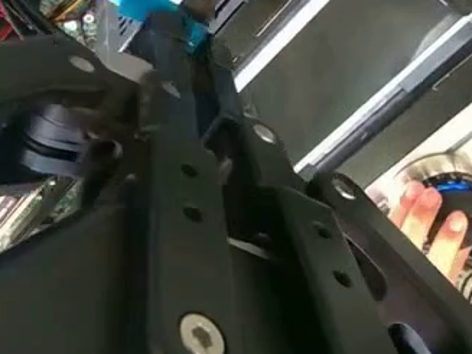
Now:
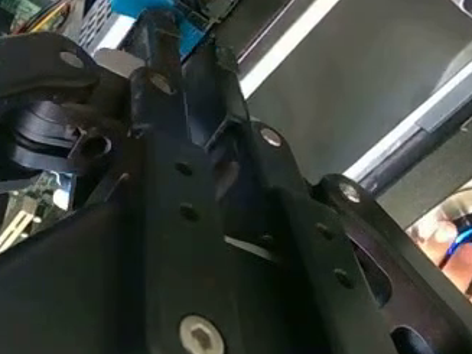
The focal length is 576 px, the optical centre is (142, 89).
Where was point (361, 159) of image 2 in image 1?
[354, 114]
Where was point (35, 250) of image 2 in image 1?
on the gripper
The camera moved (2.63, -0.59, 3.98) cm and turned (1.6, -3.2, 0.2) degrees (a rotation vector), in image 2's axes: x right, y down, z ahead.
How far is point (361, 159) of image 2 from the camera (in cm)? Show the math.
Same point in image 1: (354, 114)
Lens distortion: small
With the camera's turn undone = (354, 114) rotated by (-1.6, 3.2, -0.2) degrees = (392, 130)
Parallax in x = 392 − 361 = 31 px
Pixels from centre = 392 − 142 = 250 px
Depth = (focal length × move right − pixels from centre × move ahead) / parallax = (576 × 2.63 − 250 × 3.98) / 31 = (1514.88 − 995) / 31 = 519.88 / 31 = 16.8 cm
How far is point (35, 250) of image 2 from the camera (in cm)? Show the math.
Same point in image 1: it moves with the camera, so can't triangulate
Depth by eye ≈ 7.2 cm
